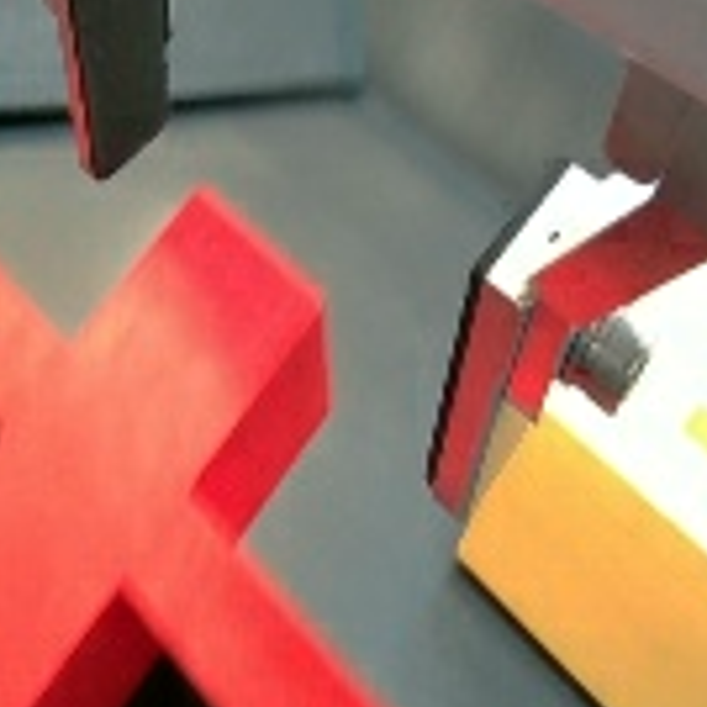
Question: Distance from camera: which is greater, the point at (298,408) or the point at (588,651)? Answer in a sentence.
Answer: Of the point at (298,408) and the point at (588,651), the one with the larger depth is the point at (588,651).

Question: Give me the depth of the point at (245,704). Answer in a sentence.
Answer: In camera coordinates, the point at (245,704) has a depth of 11 cm.

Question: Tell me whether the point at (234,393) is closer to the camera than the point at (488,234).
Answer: Yes

